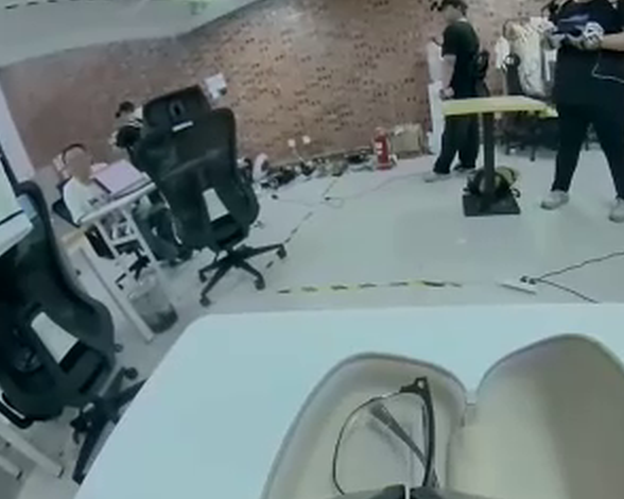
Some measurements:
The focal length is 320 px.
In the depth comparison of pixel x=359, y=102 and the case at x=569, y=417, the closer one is the case at x=569, y=417.
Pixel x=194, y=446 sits 0.6 feet from the camera.
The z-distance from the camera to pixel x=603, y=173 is 7.6 feet.
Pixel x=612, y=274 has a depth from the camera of 3.9 feet.
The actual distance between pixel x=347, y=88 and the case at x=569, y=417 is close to 15.9 feet.
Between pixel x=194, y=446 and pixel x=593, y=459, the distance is 0.8 feet.
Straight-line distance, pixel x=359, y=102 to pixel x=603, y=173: 10.3 feet.
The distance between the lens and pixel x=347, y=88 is 14.3 feet.
